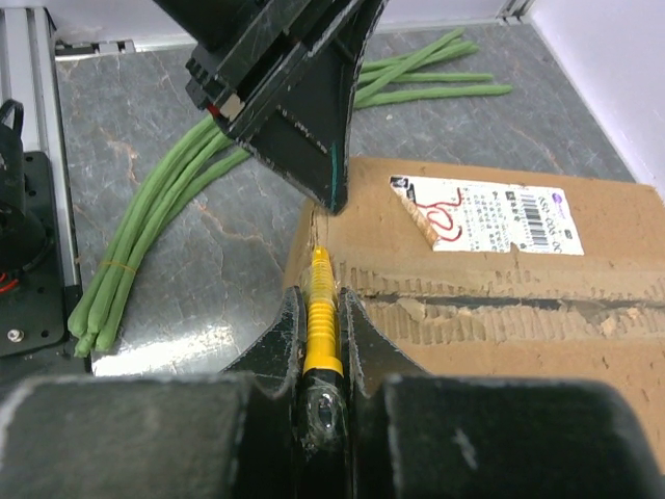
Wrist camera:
Kindly provide the distance between point (389, 86) and point (623, 482). I need it in centimetres. Tell me briefly.
Roughly 56.5 centimeters.
how about point (623, 482), is it farther than 5 centimeters from the camera
nope
Let me know the depth of point (203, 339). I need it in centimetres. Answer in a sentence.
The depth is 37.2 centimeters.
